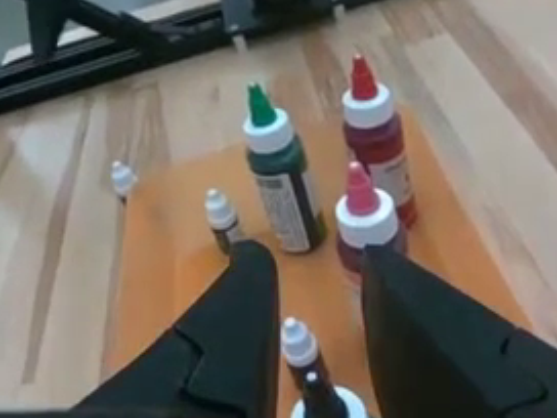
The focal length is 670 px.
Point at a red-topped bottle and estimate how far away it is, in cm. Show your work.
Position in the image: (373, 132)
Edges: (348, 147), (403, 137)
Apparent size = √((403 - 348)² + (147 - 137)²) = 56 px
Real size ≈ 3.2 cm
Depth = focal length × real size / apparent size = 670 × 3.2 / 56 = 38.3 cm
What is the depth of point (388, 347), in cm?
9.0
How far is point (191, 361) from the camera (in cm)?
6.7
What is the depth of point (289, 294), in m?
0.410
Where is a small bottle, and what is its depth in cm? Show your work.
Position in the image: (279, 160)
Edges: (255, 176), (305, 158)
Apparent size = √((305 - 255)² + (176 - 158)²) = 53 px
Real size ≈ 3.2 cm
Depth = focal length × real size / apparent size = 670 × 3.2 / 53 = 40.5 cm
